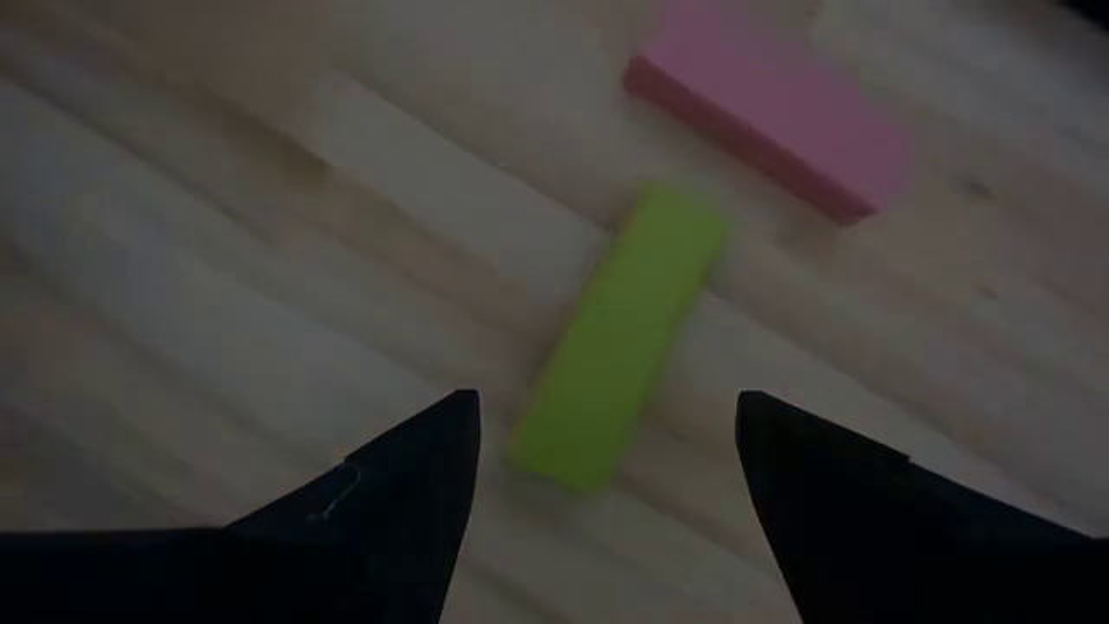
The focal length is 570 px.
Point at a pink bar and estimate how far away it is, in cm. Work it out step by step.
Position in the image: (770, 106)
Opposite edges: (658, 29), (900, 179)
Apparent size = √((900 - 658)² + (179 - 29)²) = 285 px
Actual size ≈ 7.2 cm
Depth = focal length · actual size / apparent size = 570 · 7.2 / 285 = 14.4 cm
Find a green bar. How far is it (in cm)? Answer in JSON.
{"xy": [619, 338], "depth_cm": 13.3}
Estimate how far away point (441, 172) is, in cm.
14.9
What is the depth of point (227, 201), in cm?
14.6
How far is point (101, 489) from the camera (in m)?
0.14
